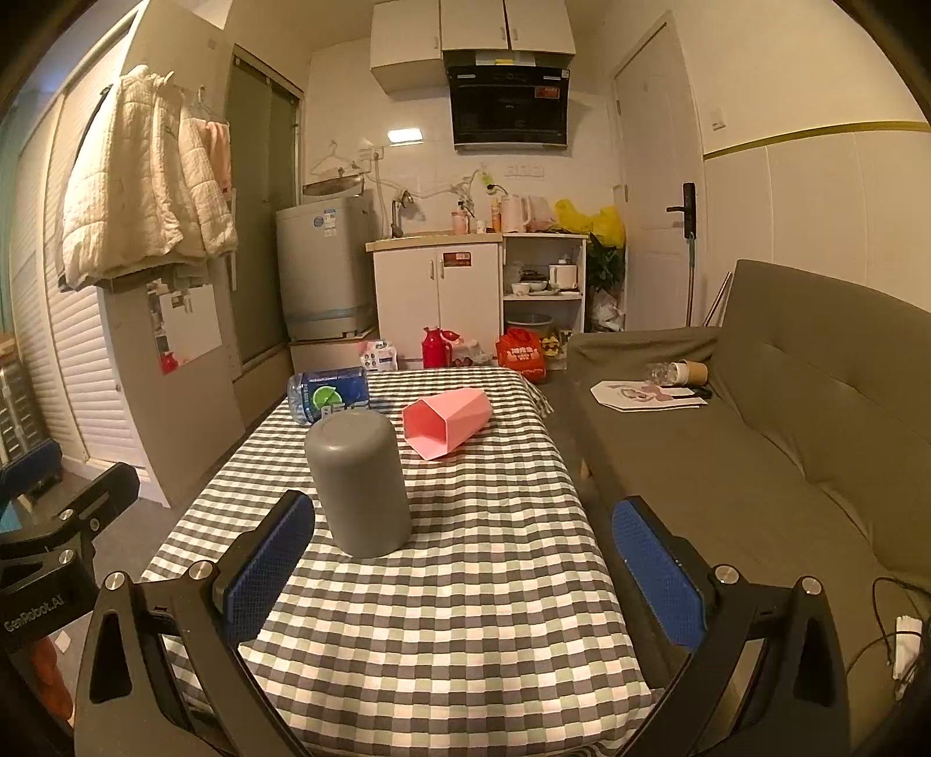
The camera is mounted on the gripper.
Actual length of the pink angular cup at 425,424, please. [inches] 4.1
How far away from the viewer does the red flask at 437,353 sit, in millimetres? 1662
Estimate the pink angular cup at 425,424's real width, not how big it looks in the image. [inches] 2.3
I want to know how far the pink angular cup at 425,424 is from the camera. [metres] 0.401
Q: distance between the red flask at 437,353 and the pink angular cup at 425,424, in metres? 1.281
